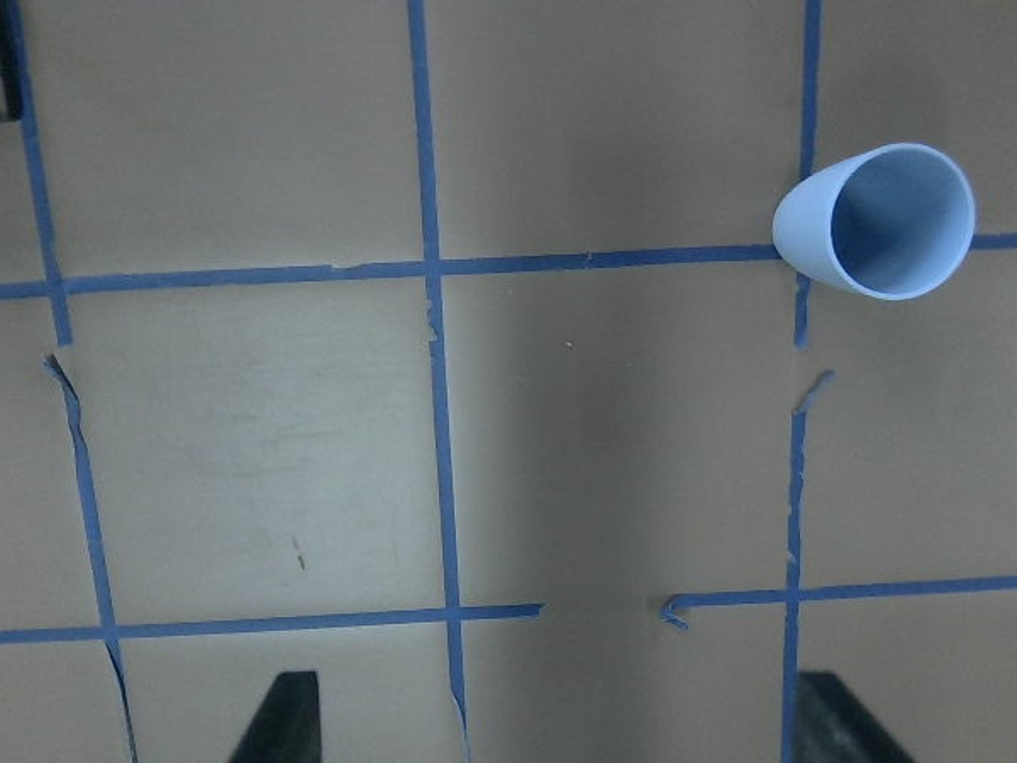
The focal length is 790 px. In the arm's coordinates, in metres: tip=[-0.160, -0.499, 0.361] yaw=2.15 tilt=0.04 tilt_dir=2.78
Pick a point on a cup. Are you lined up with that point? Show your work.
Cup: at (878, 228)
Spot straight below the gripper: (494, 446)
Offset right in the picture ≈ 0.238 m
Offset up in the picture ≈ 0.135 m
Picture right, in the arm's axes = (cos(yaw), sin(yaw)) = (cos(2.15), sin(2.15)) = (-0.547, 0.837)
Picture up, in the arm's axes = (-sin(yaw), cos(yaw)) = (-0.837, -0.547)
Move = offset right × picture right + offset up × picture up = 0.238 × (-0.547, 0.837) + 0.135 × (-0.837, -0.547) = (-0.243, 0.125) m
Target = tip + move = (-0.160, -0.499) + (-0.243, 0.125) = (-0.403, -0.374) m
Distance to move = √((-0.243)² + 0.125²) = 0.273 m
Lined up (within 0.02 m)? 0.273 ≥ 0.02, so no
